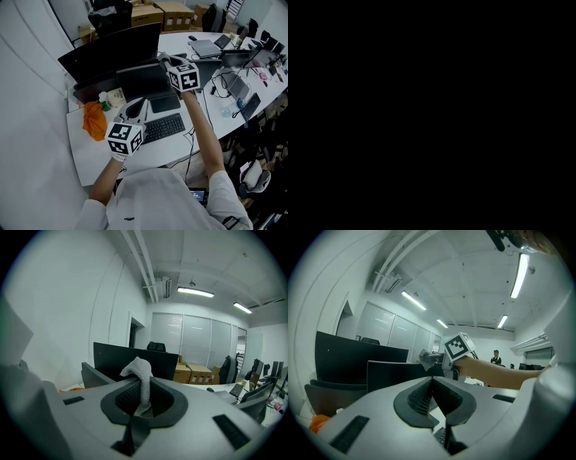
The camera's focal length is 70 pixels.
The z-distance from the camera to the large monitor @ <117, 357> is 42 cm.
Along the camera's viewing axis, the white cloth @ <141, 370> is 9 cm out.
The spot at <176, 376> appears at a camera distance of 177 cm.
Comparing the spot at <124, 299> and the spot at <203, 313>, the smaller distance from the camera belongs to the spot at <124, 299>.
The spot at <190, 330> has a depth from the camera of 223 cm.
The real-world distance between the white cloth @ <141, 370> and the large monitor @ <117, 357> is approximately 37 cm.
